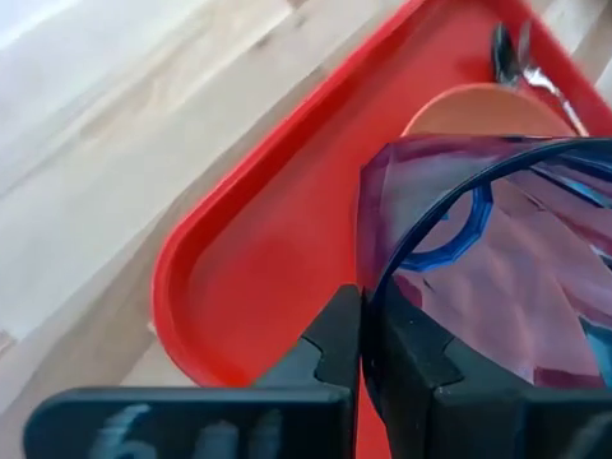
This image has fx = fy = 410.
I'd like to know which is nearer the camera: point <536, 97> or point <268, 45>.
Answer:
point <268, 45>
I'd like to know which is nearer the camera: point <70, 282> or point <446, 355>.
Answer:
point <446, 355>
depth of point <64, 54>
Answer in millimeters.
Answer:
273
Is point <124, 316> in excess of 200 mm from the lens? Return a boolean.
Answer:
true
Please report the distance between the lens and point <27, 70>. Answer in millimeters.
Answer:
265
